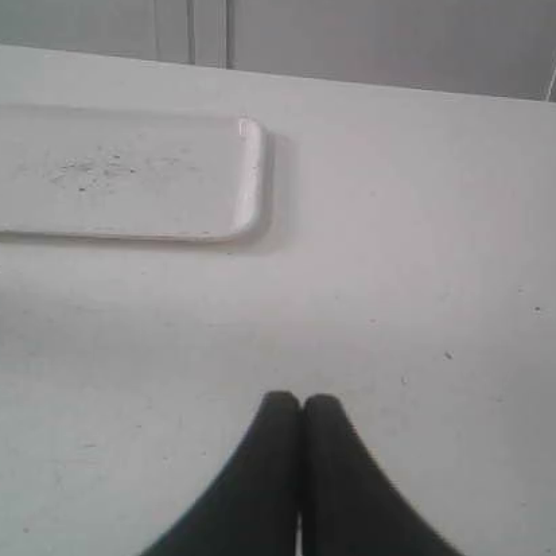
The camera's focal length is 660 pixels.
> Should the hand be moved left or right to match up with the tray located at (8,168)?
left
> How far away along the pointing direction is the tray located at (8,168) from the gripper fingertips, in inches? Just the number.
15.5
